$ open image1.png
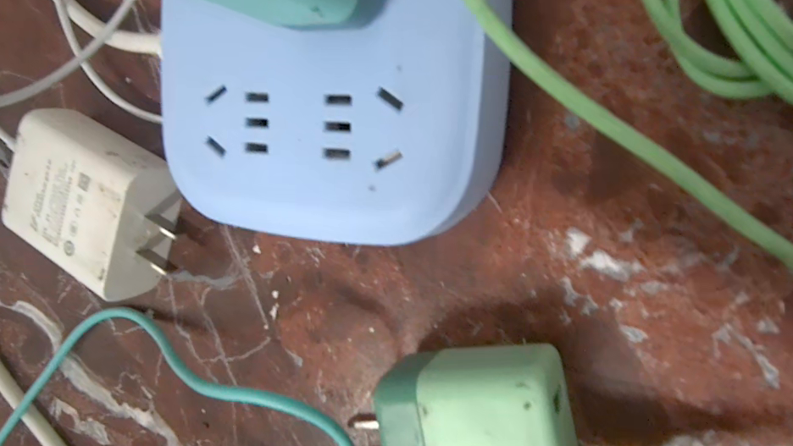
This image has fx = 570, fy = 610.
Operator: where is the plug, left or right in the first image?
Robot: Left
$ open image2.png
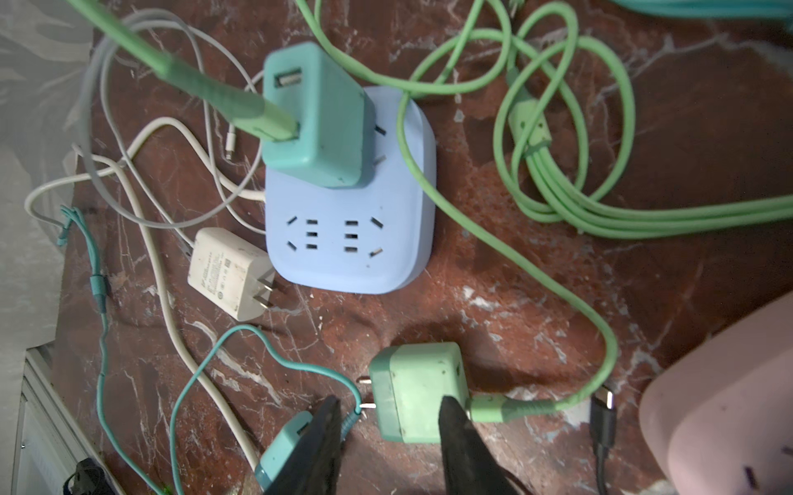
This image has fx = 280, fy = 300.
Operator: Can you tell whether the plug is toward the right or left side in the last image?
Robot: Left
